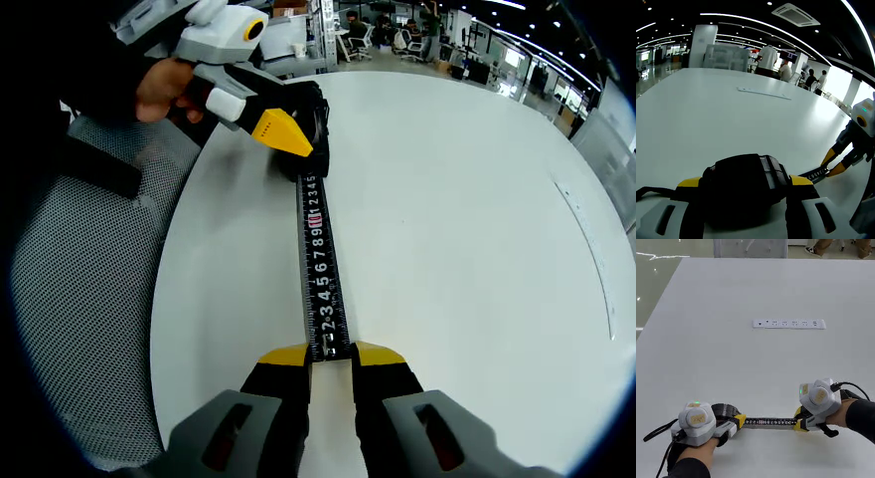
Along the viewing direction, how far away is the point at 227,269? Answer in a sentence.

In this image, the depth of the point at 227,269 is roughly 16.2 cm.

What's the straight distance from the point at 227,269 over to the blade seen at 316,268? Answer in a sentence.

The direct distance between the point at 227,269 and the blade seen at 316,268 works out to 7.9 cm.

Tell me the distance between the camera and the blade seen at 316,268. Answer in a sentence.

From the viewpoint of this photo, the blade seen at 316,268 is 14.4 cm away.

How much extra depth does the point at 220,261 have over the point at 320,335? Answer in a sentence.

The additional distance from the camera to the point at 220,261, beyond the point at 320,335, is 4.8 cm.

How far away does the point at 423,161 sit from the point where this was shot? Answer in a sentence.

The distance from the camera to the point at 423,161 is 20.9 cm.

Tell me the distance from the viewpoint to the point at 363,139. Answer in a sentence.

The z-distance from the camera to the point at 363,139 is 23.4 cm.

